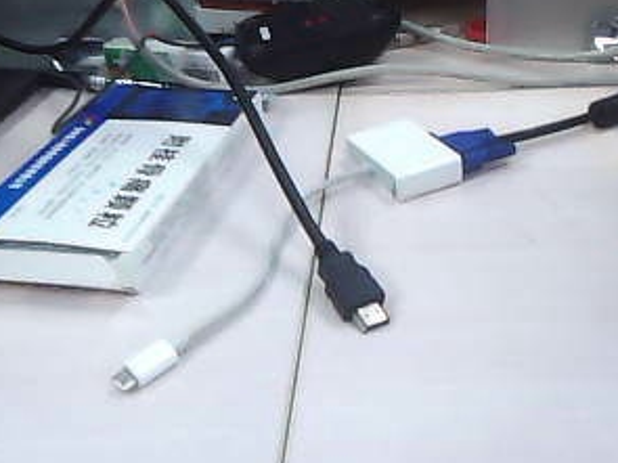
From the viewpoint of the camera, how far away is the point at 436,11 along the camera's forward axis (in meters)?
0.683

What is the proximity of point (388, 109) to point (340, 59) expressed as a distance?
0.062m

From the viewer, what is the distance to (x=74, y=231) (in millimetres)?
427

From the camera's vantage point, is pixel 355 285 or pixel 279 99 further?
pixel 279 99

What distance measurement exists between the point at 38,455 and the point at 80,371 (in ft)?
0.149

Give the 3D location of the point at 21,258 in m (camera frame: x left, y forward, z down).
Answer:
(0.127, 0.421, 0.012)

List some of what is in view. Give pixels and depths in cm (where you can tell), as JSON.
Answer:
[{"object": "black cable plug", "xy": [355, 290]}, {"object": "blue-and-white box", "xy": [91, 193], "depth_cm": 45.6}, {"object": "white adapter", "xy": [409, 158], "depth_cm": 48.6}]

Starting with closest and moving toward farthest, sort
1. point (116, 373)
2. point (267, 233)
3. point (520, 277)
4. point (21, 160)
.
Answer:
1. point (116, 373)
2. point (520, 277)
3. point (267, 233)
4. point (21, 160)

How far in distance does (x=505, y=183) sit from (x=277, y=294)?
14.5cm

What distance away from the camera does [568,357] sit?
0.365 m

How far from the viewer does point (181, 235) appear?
45.4 centimetres

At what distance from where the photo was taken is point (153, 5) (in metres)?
0.623

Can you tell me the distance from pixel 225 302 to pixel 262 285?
0.064ft

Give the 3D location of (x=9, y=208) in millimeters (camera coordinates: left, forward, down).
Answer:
(141, 448, -11)

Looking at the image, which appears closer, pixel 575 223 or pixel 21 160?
pixel 575 223

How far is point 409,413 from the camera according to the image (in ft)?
1.126

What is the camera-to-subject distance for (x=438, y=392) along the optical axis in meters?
0.352

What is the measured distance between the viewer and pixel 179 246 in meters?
0.450
